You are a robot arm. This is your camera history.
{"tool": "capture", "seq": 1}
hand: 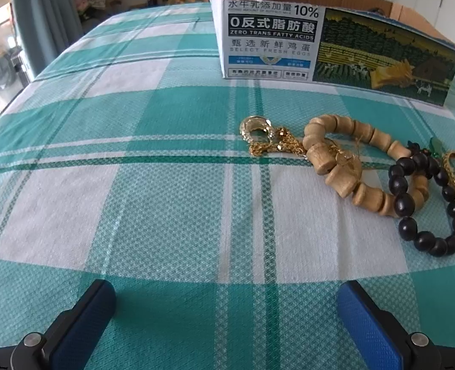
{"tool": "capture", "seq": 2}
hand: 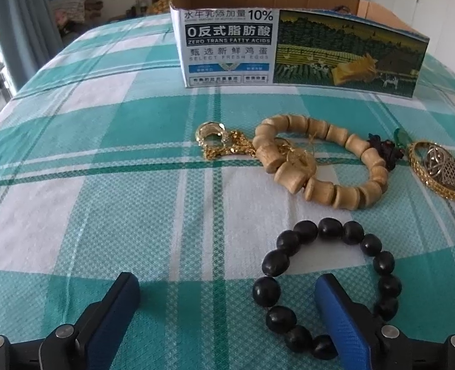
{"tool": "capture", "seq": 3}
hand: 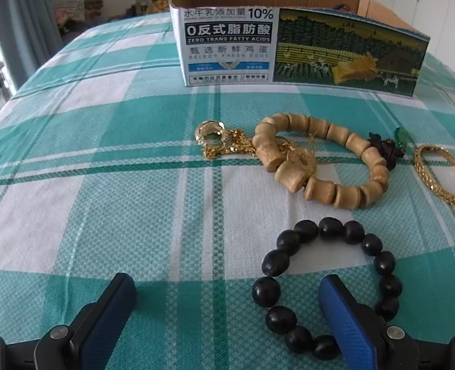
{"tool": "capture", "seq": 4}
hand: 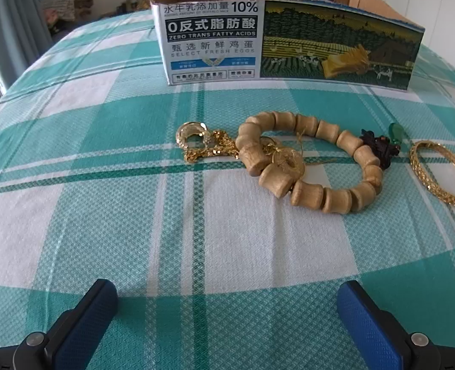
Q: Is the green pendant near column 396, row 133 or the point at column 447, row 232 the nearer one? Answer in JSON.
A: {"estimate": "point at column 447, row 232"}
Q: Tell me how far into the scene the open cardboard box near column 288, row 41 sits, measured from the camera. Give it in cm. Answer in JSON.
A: {"estimate_cm": 20.7}
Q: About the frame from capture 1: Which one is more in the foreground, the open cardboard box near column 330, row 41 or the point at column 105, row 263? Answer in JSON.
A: {"estimate": "point at column 105, row 263"}
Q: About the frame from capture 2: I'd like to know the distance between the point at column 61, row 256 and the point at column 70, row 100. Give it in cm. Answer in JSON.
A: {"estimate_cm": 20.0}
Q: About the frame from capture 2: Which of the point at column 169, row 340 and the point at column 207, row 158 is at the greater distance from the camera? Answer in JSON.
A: {"estimate": "point at column 207, row 158"}
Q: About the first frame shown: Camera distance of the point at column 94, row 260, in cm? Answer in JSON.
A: {"estimate_cm": 11.6}
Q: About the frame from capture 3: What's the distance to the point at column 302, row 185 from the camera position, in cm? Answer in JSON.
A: {"estimate_cm": 14.2}
